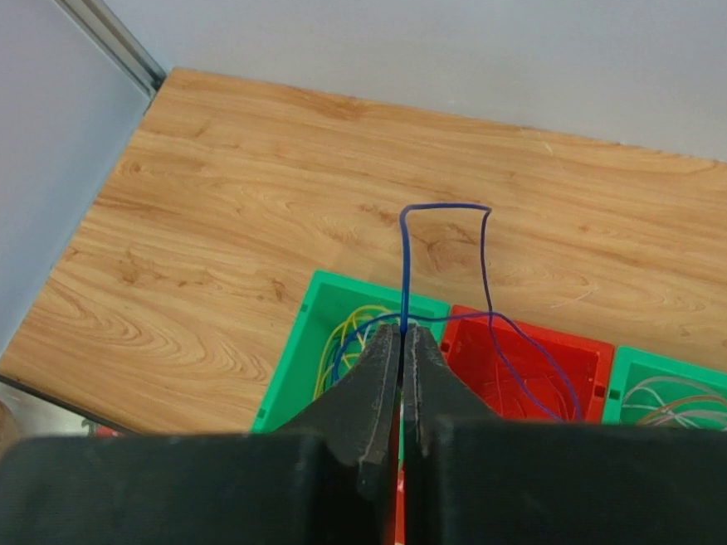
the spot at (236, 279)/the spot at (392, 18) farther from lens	The spot at (236, 279)
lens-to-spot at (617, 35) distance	39.0 cm
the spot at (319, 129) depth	61.0 cm
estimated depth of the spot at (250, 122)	64.5 cm
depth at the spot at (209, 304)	56.5 cm
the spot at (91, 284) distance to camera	62.0 cm
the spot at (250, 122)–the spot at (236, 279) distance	20.0 cm
